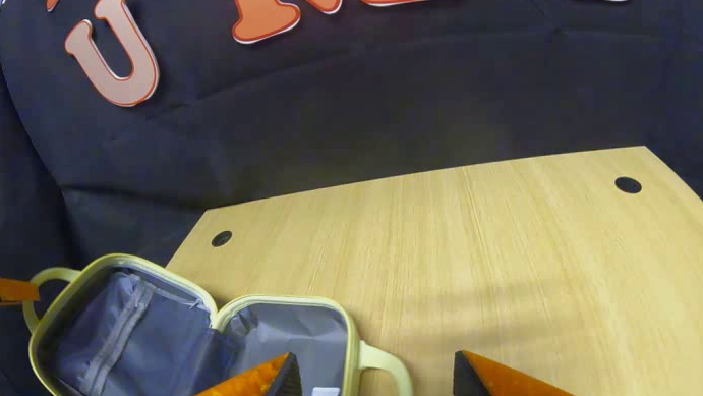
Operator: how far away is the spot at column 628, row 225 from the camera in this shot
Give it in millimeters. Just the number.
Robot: 394
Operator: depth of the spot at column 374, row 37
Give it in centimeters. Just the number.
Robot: 47.4
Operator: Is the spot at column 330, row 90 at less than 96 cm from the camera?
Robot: yes
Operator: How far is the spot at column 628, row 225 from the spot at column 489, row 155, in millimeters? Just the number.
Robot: 318
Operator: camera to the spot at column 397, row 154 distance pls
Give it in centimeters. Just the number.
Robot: 66.6
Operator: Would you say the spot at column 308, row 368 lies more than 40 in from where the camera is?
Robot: no
